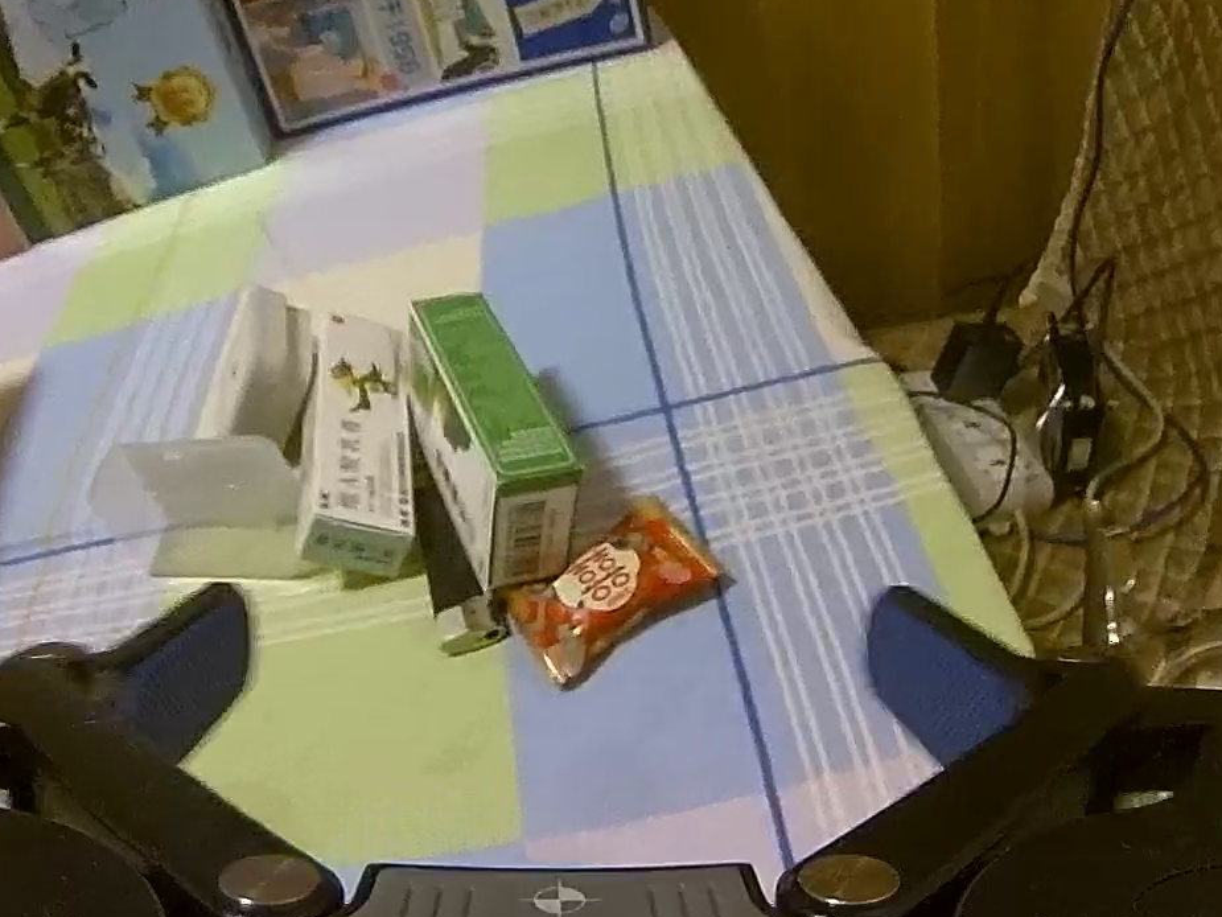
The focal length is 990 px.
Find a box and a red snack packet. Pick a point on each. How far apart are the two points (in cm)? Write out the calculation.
Box: at (505, 467), depth ≈ 31.3 cm
Red snack packet: at (644, 567), depth ≈ 32.4 cm
Offset across the image ≈ 5.7 cm
Depth offset = 32.4 - 31.3 = 1.1 cm
Total distance = √(offset across the image² + depth offset²) = √(5.7² + 1.1²) = 5.8 cm
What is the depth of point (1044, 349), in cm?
72.3
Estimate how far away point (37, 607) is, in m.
0.39
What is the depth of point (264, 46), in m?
0.65
